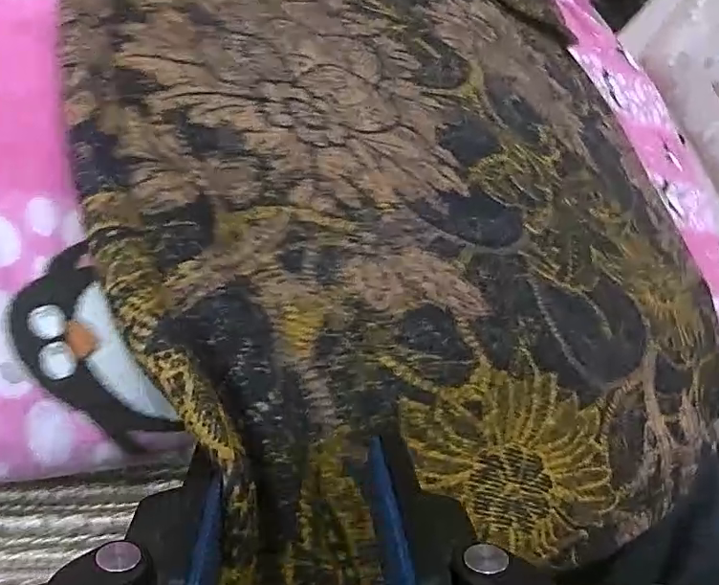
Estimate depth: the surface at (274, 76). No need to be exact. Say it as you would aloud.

seven inches

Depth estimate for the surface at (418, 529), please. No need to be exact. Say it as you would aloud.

three inches

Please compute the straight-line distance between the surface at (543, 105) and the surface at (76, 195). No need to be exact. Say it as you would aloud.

ten inches

